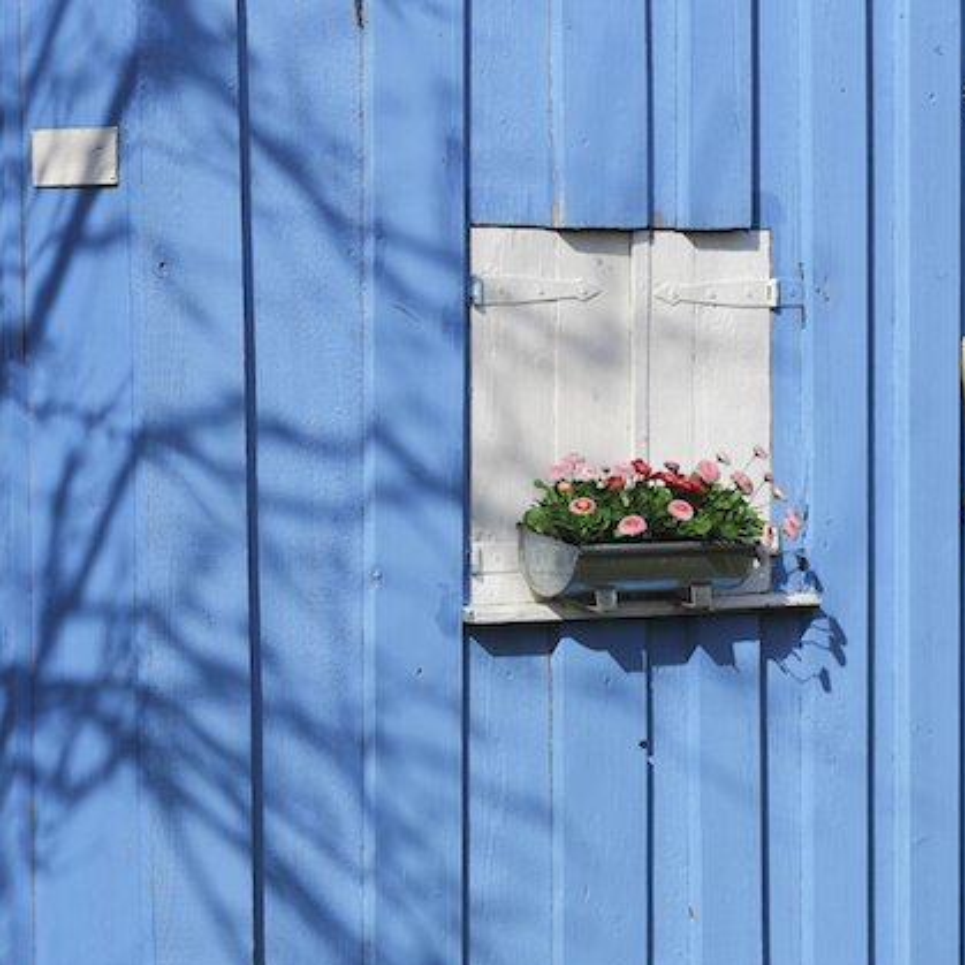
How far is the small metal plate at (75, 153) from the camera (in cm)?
702.3
